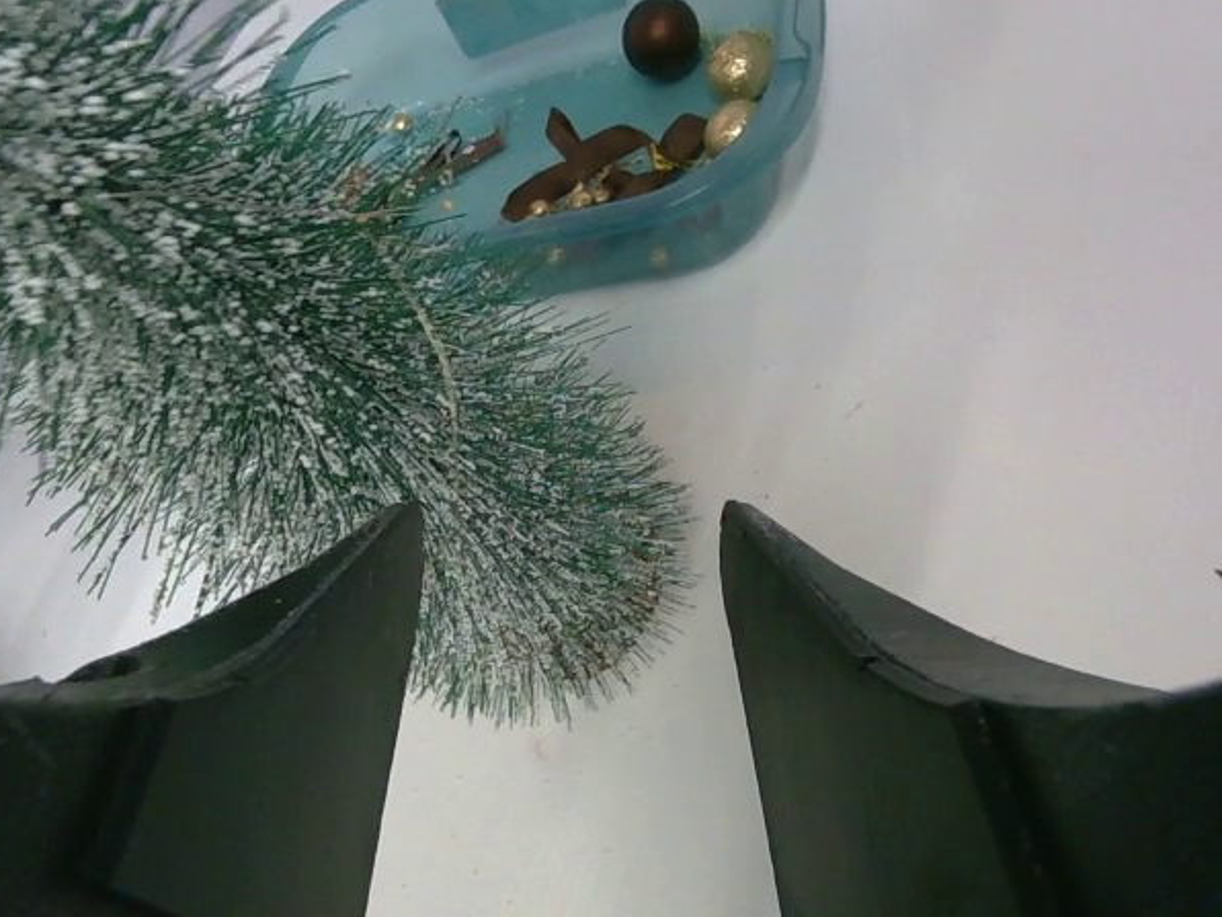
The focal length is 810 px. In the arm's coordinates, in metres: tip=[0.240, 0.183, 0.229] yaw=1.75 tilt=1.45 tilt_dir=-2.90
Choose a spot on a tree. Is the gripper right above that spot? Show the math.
Tree: pixel (234, 351)
Spot straight below the gripper: (803, 728)
Error right in the image ≈ -0.042 m
Error up in the image ≈ 0.021 m
Image right, in the arm's axes = (cos(yaw), sin(yaw)) = (cos(1.75), sin(1.75)) = (-0.178, 0.984)
Image up, in the arm's axes = (-sin(yaw), cos(yaw)) = (-0.984, -0.178)
Move = error right × image right + error up × image up = -0.042 × (-0.178, 0.984) + 0.021 × (-0.984, -0.178) = (-0.013, -0.045) m
New position = tip + move = (0.240, 0.183) + (-0.013, -0.045) = (0.227, 0.138) m
Distance to move = √((-0.013)² + (-0.045)²) = 0.047 m
Lined up (within 0.02 m)? 0.047 ≥ 0.02, so no
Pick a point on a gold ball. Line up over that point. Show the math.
Gold ball: pixel (741, 64)
Spot straight below the gripper: (803, 728)
Error right in the image ≈ 0.024 m, ignoring height (the point only appears left of the landing spot because of the viewpoint)
Error up in the image ≈ 0.347 m
Image right, in the arm's axes = (cos(yaw), sin(yaw)) = (cos(1.75), sin(1.75)) = (-0.178, 0.984)
Image up, in the arm's axes = (-sin(yaw), cos(yaw)) = (-0.984, -0.178)
Move = error right × image right + error up × image up = 0.024 × (-0.178, 0.984) + 0.347 × (-0.984, -0.178) = (-0.346, -0.038) m
New position = tip + move = (0.240, 0.183) + (-0.346, -0.038) = (-0.106, 0.145) m
Distance to move = √((-0.346)² + (-0.038)²) = 0.348 m
Lined up already (within 0.02 m)? 0.348 ≥ 0.02, so no
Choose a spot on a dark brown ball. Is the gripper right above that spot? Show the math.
Dark brown ball: pixel (659, 35)
Spot straight below the gripper: (803, 728)
Error right in the image ≈ -0.017 m
Error up in the image ≈ 0.383 m
Image right, in the arm's axes = (cos(yaw), sin(yaw)) = (cos(1.75), sin(1.75)) = (-0.178, 0.984)
Image up, in the arm's axes = (-sin(yaw), cos(yaw)) = (-0.984, -0.178)
Move = error right × image right + error up × image up = -0.017 × (-0.178, 0.984) + 0.383 × (-0.984, -0.178) = (-0.374, -0.085) m
New position = tip + move = (0.240, 0.183) + (-0.374, -0.085) = (-0.134, 0.098) m
Distance to move = √((-0.374)² + (-0.085)²) = 0.384 m
Lined up (within 0.02 m)? 0.384 ≥ 0.02, so no
